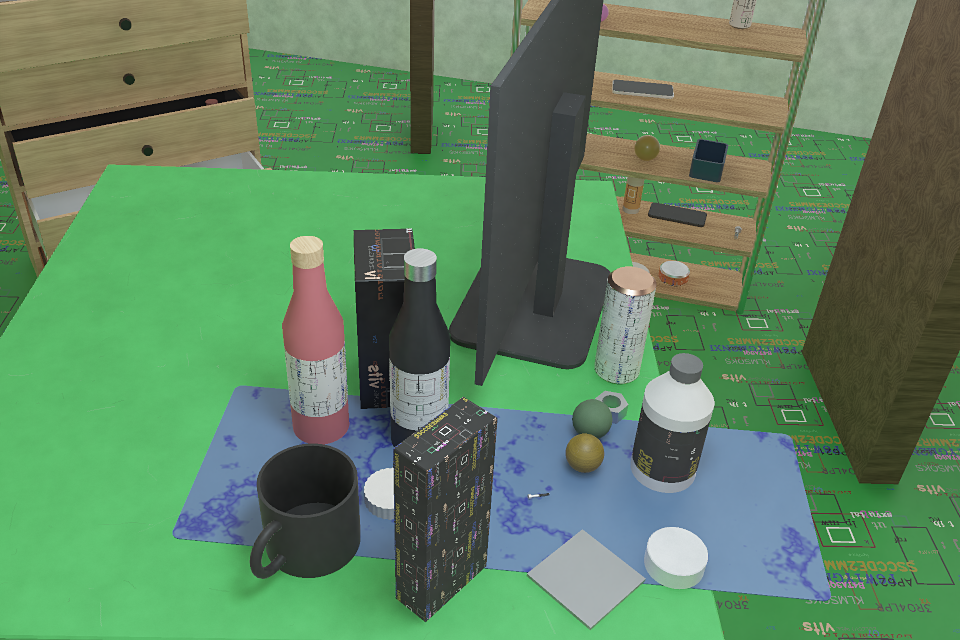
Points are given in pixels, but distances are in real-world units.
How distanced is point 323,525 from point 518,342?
1.271ft

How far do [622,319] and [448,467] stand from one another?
36.5 centimetres

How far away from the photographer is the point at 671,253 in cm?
283.8

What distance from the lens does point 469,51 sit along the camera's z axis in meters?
3.701

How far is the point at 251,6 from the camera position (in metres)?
3.817

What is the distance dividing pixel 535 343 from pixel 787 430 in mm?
1327

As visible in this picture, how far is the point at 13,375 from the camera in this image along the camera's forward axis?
3.471 feet

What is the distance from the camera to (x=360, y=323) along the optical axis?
37.97 inches

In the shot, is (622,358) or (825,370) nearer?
(622,358)

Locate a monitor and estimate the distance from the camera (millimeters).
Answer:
[536,202], 1038 millimeters

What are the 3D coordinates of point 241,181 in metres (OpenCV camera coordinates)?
(-0.358, -0.208, 1.418)

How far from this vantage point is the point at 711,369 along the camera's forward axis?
2.418 meters

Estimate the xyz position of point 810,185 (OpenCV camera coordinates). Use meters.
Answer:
(1.122, -0.457, 3.209)

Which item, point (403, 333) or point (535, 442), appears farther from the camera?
point (535, 442)

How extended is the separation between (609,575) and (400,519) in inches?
8.71

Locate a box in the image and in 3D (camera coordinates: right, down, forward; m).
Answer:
[378,306], at (-0.102, -0.014, 0.954)

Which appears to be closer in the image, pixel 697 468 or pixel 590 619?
pixel 590 619

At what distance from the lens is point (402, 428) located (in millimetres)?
964

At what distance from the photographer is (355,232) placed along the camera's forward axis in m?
1.001
